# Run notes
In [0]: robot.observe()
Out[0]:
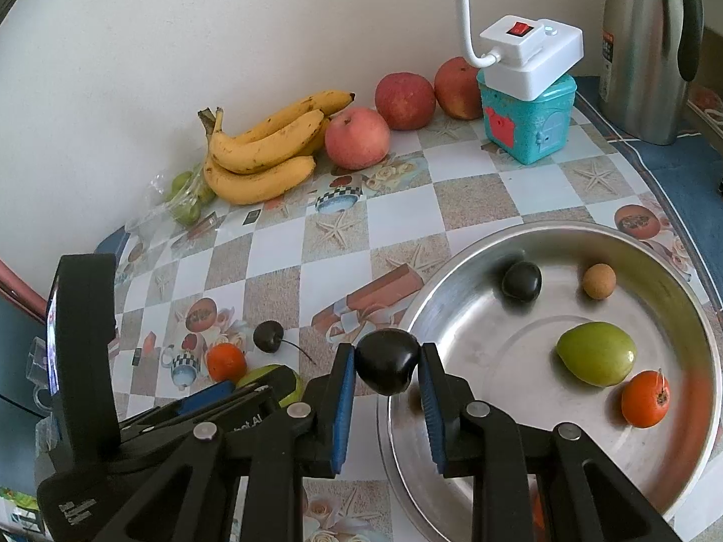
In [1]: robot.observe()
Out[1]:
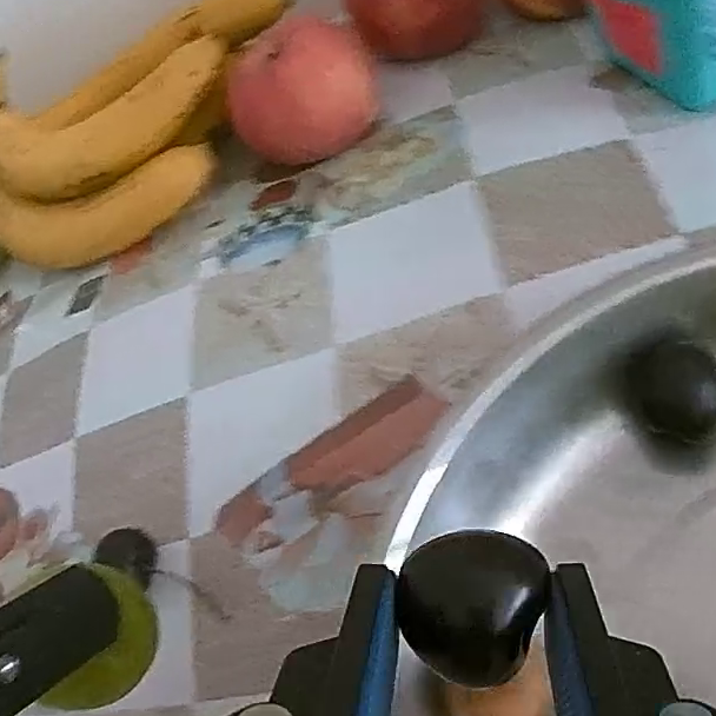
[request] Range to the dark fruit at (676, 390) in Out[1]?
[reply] Around 7.7 inches.
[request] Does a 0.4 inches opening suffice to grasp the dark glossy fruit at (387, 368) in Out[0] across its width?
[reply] No
